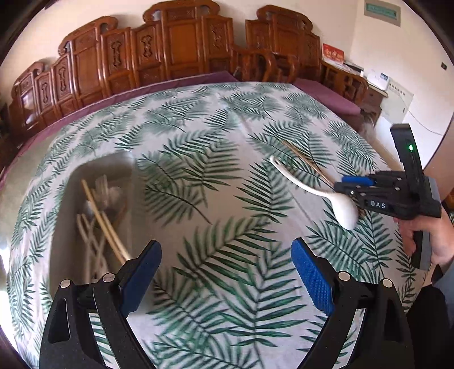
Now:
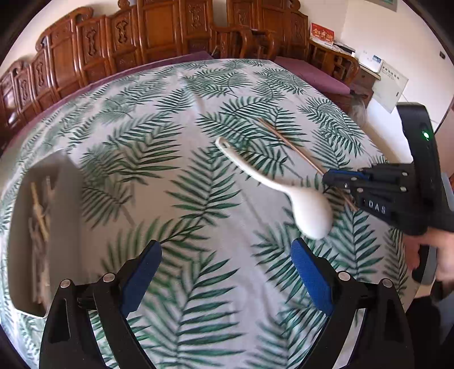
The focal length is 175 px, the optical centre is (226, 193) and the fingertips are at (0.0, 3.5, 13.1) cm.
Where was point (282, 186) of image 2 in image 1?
[322, 193]
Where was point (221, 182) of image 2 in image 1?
[279, 191]
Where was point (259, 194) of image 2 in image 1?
[306, 199]
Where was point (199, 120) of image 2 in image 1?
[249, 139]
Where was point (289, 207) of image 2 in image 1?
[327, 209]
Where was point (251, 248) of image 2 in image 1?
[306, 239]
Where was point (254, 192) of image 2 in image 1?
[303, 198]
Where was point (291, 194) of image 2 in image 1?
[330, 198]
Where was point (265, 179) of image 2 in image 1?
[309, 188]
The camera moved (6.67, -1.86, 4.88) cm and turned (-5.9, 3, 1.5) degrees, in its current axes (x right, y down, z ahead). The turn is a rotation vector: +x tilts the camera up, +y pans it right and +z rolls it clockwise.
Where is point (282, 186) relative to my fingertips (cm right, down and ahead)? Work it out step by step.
In image 1: (322, 193)
Lens distortion: too large to triangulate
Estimated depth ≈ 18.5 cm
Right of the camera ≈ 6.1 cm
Down from the camera ≈ -0.7 cm
From the fingertips = (right, down, depth) − fingertips = (6.1, -0.7, 18.5) − (0.0, 3.5, 13.1) = (6.1, -4.2, 5.4) cm
Would closing now pinch that exact spot? no
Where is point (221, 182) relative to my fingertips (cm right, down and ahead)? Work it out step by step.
In image 1: (279, 191)
Lens distortion: small
With the camera's turn undone = (279, 191) rotated by (5.9, -3, -1.5) degrees = (269, 172)
Shift in x = 269 − 221 = 48 px
Pixels from centre = 269 − 226 = 43 px
Depth = (focal length × move right − pixels from centre × move ahead) ÷ shift = (175 × 6.67 − 43 × 4.88) ÷ 48 = (1167.25 − 209.84) ÷ 48 = 957.41 ÷ 48 = 19.9 cm
Right of the camera = (x − centre x) × depth ÷ focal length = (221 − 226) × 19.9 ÷ 175 = -0.6 cm
Down from the camera = (y − centre y) × depth ÷ focal length = (182 − 193) × 19.9 ÷ 175 = -1.3 cm
From the fingertips = (right, down, depth) − fingertips = (-0.6, -1.3, 19.9) − (0.0, 3.5, 13.1) = (-0.6, -4.8, 6.8) cm
Would closing now pinch that exact spot? no
